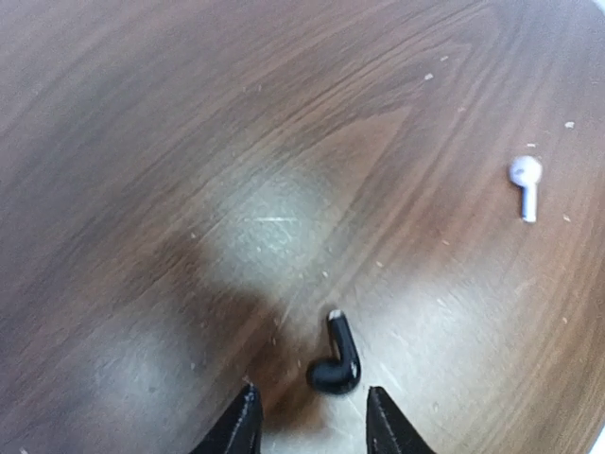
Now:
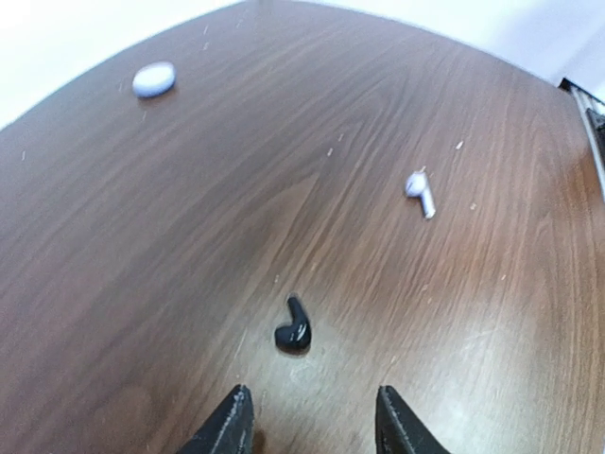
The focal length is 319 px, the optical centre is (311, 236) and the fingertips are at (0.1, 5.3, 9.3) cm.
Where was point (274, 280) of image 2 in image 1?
[322, 274]
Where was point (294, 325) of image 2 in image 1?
[342, 364]
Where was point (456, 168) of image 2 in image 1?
[561, 157]
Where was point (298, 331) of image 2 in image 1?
[348, 375]
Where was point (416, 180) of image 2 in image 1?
[529, 168]
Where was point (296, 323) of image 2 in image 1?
[344, 360]
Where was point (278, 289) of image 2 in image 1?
[325, 291]
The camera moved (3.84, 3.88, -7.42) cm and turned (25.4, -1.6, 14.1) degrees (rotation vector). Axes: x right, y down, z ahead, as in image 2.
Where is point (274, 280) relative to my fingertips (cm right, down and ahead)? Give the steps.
In image 1: (322, 274)
Lens distortion: small
With the camera's turn undone = (322, 274) rotated by (-25.4, 1.6, -14.1) degrees = (364, 429)
Shift in y = 429 - 280 = 149 px
Pixels from centre = 429 - 236 = 193 px
Depth = (focal length × move down - pixels from centre × move ahead) / shift = (319 × 3.88 - 193 × (-7.42)) / 149 = (1237.72 - (-1432.06)) / 149 = 2669.78 / 149 = 17.9 cm
Right of the camera = (x - centre x) × depth / focal length = (274 - 311) × 17.9 / 319 = -2.1 cm
Down from the camera = (y - centre y) × depth / focal length = (280 - 236) × 17.9 / 319 = 2.5 cm
From the fingertips = (right, down, depth) - fingertips = (-2.1, 2.5, 17.9) - (0.1, 5.3, 9.3) = (-2.2, -2.8, 8.6) cm
Between the fingers? no
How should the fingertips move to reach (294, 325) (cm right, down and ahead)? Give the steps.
In image 1: (342, 364)
Lens distortion: small
With the camera's turn undone = (342, 364) rotated by (-25.4, 1.6, -14.1) degrees = (427, 561)
Shift in y = 561 - 325 = 236 px
Pixels from centre = 561 - 236 = 325 px
Depth = (focal length × move down - pixels from centre × move ahead) / shift = (319 × 3.88 - 325 × (-7.42)) / 236 = (1237.72 - (-2411.5)) / 236 = 3649.22 / 236 = 15.5 cm
Right of the camera ≈ -0.8 cm
Down from the camera ≈ 4.5 cm
From the fingertips = (right, down, depth) - fingertips = (-0.8, 4.5, 15.5) - (0.1, 5.3, 9.3) = (-0.9, -0.8, 6.2) cm
Between the fingers? no
